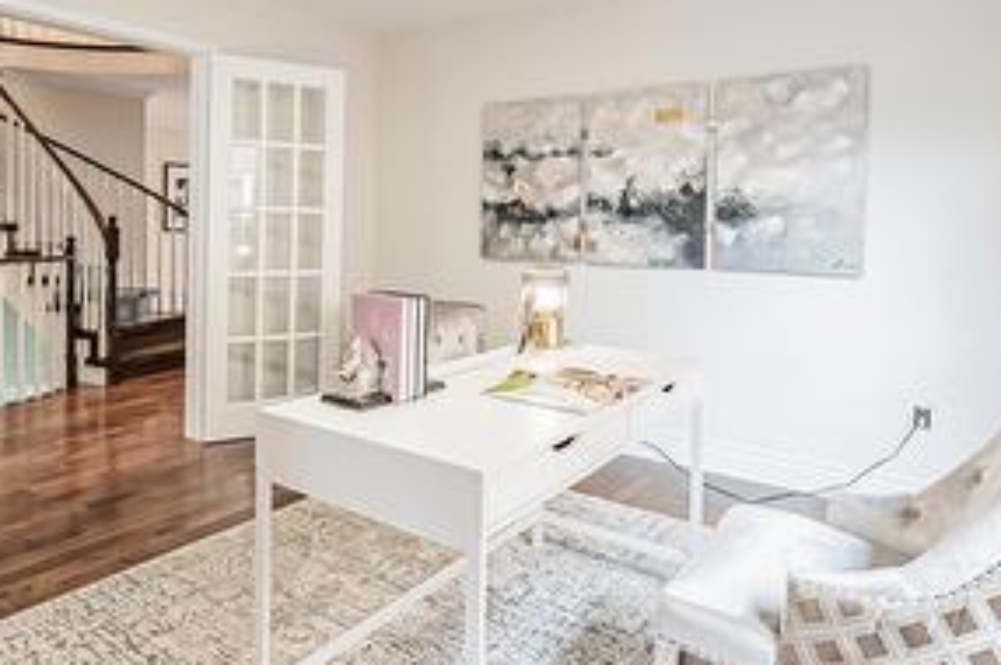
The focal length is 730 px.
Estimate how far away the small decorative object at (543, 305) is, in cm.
247.9
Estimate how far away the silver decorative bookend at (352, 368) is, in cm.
174.4
